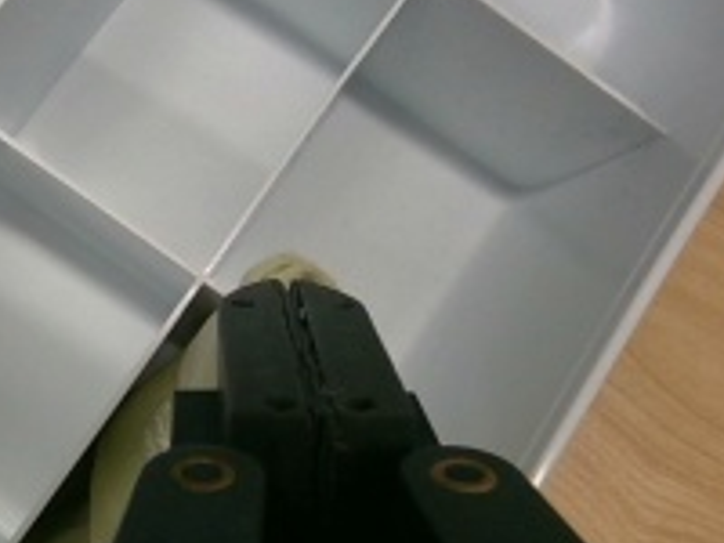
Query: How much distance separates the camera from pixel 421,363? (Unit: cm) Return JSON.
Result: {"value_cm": 20.1}
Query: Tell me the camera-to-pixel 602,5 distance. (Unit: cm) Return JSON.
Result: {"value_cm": 23.5}
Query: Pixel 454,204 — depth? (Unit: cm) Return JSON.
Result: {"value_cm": 21.5}
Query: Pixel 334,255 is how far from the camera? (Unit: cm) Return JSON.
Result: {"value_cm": 20.4}
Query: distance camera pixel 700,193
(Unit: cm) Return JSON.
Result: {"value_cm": 14.3}
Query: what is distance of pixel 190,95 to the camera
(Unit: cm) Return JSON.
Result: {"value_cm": 20.0}
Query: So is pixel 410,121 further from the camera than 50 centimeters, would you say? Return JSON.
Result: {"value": false}
